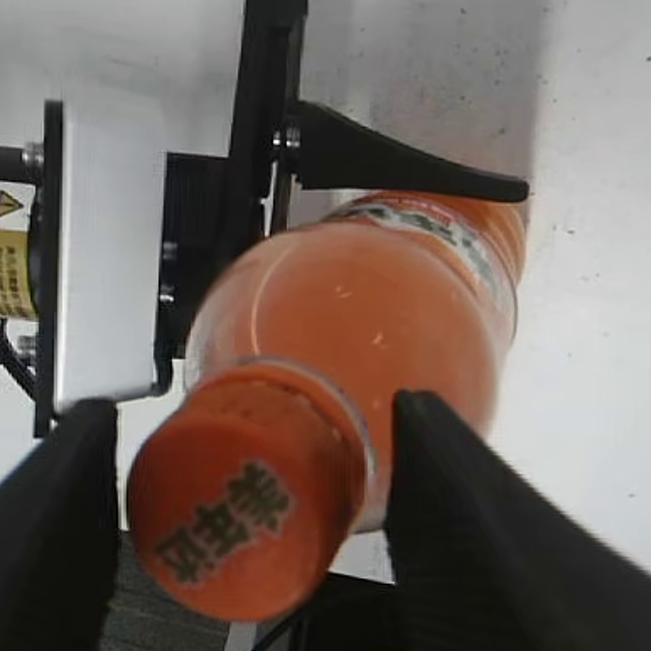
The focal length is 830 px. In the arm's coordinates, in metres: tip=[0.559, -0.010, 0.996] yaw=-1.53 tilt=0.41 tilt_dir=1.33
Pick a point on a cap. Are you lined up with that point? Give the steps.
Cap: at (235, 505)
Where the gripper would land: (255, 455)
Error right in the picture ≈ 0.004 m
Error up in the picture ≈ 0.004 m
Picture right, in the arm's axes = (cos(yaw), sin(yaw)) = (cos(-1.53), sin(-1.53)) = (0.041, -0.999)
Picture up, in the arm's axes = (-sin(yaw), cos(yaw)) = (0.999, 0.041)
Move = error right * picture right + error up * picture up = 0.004 * (0.041, -0.999) + 0.004 * (0.999, 0.041) = (0.004, -0.004) m
New position = tip + move = (0.559, -0.010) + (0.004, -0.004) = (0.563, -0.014) m
Distance to move = sqrt(0.004^2 + (-0.004)^2) = 0.006 m
Lined up (within 0.02 m)? 0.006 < 0.02, so yes
